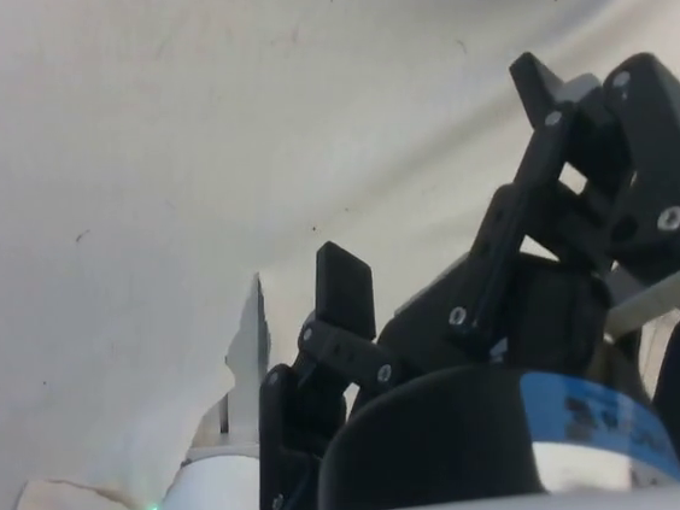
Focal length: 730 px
- Would you say the spot at (53,340) is behind the spot at (119,87), depth-wise, from the camera's view?
- yes
- What's the camera depth reading for the spot at (134,228), in centimetres?
- 62.7 centimetres
- At what distance from the camera does the spot at (3,418) appear, in centimetres?
- 72.1 centimetres
- Need depth of the spot at (456,160) from the camera. Measure in centimetres.
- 62.6 centimetres
